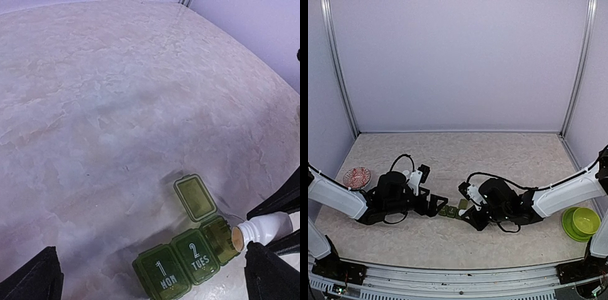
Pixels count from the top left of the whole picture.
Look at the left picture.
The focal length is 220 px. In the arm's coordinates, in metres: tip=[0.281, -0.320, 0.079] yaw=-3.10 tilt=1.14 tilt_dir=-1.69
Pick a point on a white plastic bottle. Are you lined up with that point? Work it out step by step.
White plastic bottle: pixel (265, 228)
Going straight down, the gripper lands at: (123, 273)
Gap right in the image ≈ 0.096 m
Gap up in the image ≈ 0.023 m
Image right, in the arm's axes = (cos(yaw), sin(yaw)) = (cos(-3.10), sin(-3.10)) = (-0.999, -0.042)
Image up, in the arm's axes = (-sin(yaw), cos(yaw)) = (0.042, -0.999)
Move = gap right × image right + gap up × image up = 0.096 × (-0.999, -0.042) + 0.023 × (0.042, -0.999) = (-0.095, -0.027) m
Target = tip + move = (0.281, -0.320) + (-0.095, -0.027) = (0.186, -0.347) m
Length of the move = √((-0.095)² + (-0.027)²) = 0.099 m
Lined up (within 0.02 m)? 0.099 ≥ 0.02, so no
